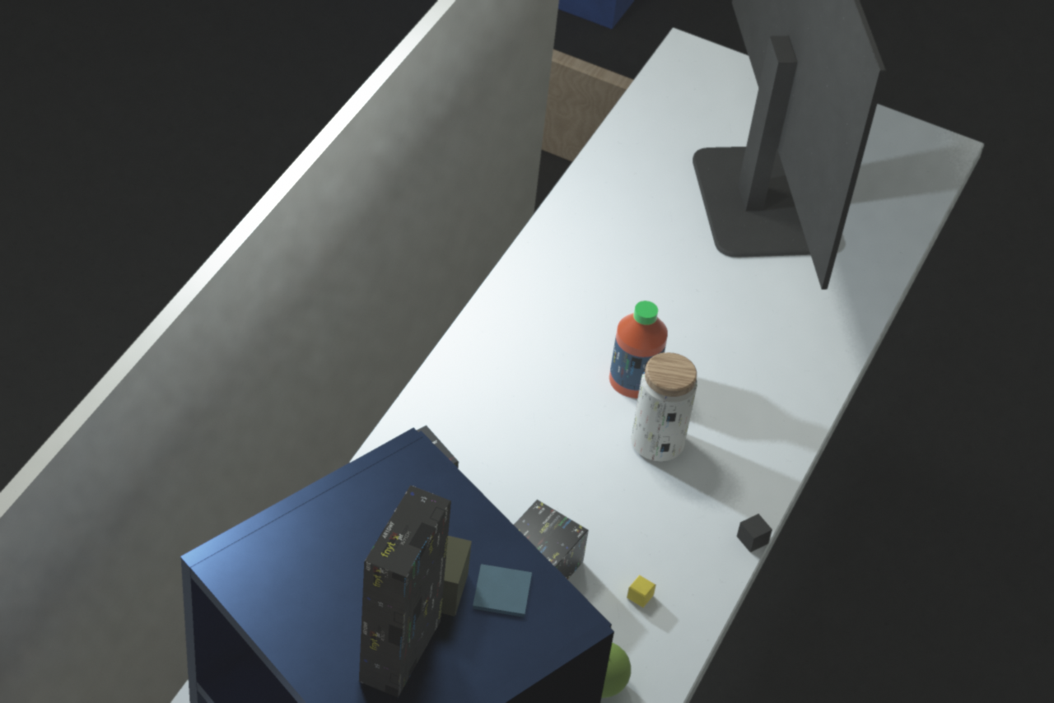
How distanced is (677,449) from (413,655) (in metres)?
0.80

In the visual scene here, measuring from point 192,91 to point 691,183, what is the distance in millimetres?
1741

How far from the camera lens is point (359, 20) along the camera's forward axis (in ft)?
15.28

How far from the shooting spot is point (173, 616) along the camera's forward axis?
111.55 inches

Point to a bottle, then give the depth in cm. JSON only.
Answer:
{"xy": [636, 347], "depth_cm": 266.4}

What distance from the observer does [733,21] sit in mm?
4768

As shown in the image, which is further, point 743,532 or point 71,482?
point 743,532

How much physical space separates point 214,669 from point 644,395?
0.69m

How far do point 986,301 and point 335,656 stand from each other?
255.7 centimetres

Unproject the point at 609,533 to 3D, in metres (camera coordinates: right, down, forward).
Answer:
(0.101, 0.222, 2.578)

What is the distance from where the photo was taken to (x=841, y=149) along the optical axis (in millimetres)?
2606

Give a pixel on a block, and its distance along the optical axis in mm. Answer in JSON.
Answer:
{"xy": [754, 533], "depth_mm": 2560}

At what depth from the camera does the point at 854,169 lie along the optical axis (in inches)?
100.91

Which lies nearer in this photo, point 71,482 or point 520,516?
point 71,482

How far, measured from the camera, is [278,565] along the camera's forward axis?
6.590ft

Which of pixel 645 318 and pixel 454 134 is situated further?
pixel 454 134

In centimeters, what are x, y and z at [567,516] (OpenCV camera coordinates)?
(5.0, 20.2, 259.0)

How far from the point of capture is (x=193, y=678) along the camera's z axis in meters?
2.14

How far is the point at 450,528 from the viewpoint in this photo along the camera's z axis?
205.7 cm
